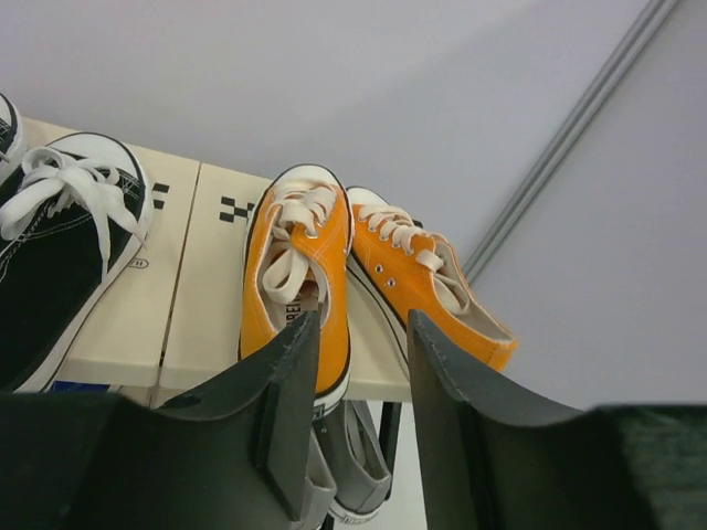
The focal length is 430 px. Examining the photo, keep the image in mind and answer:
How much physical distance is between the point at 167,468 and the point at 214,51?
1.775ft

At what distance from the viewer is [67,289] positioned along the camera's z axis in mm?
226

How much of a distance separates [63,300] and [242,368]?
7.13 inches

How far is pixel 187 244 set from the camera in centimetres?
34.0

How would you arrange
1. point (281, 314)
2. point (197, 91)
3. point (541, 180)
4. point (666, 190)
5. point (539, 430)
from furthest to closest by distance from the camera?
point (541, 180)
point (666, 190)
point (197, 91)
point (281, 314)
point (539, 430)

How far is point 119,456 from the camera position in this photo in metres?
0.037

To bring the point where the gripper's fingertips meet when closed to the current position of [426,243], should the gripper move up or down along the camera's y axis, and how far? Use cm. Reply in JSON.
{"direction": "up", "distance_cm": 3.6}

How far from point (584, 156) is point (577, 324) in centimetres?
30.0

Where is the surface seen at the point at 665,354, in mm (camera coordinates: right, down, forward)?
(475, 138, 662)

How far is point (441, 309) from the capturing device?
29.7cm

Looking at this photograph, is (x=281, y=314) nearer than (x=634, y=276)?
Yes

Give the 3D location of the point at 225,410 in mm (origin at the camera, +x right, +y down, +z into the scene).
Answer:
(-21, 23, 67)

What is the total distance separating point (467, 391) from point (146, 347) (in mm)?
234

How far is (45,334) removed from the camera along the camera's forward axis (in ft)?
0.675

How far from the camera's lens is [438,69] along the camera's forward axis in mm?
609

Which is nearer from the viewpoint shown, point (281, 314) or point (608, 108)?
point (281, 314)

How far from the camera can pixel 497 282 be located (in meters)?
0.917

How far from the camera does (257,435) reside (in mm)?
68

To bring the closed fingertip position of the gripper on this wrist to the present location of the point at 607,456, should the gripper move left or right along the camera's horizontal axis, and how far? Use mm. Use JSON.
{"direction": "right", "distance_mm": 18}

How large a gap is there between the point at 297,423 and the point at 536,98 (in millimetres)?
742

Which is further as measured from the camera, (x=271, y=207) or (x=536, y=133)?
(x=536, y=133)

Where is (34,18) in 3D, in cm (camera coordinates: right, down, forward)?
(-31.4, -24.0, 41.5)

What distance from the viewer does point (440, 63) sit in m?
0.603

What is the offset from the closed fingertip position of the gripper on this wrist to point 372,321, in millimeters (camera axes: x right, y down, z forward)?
(10, 27, 203)

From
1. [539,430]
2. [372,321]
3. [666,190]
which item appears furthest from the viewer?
[666,190]

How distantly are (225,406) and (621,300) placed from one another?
0.792m

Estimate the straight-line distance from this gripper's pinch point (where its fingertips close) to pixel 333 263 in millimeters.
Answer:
123
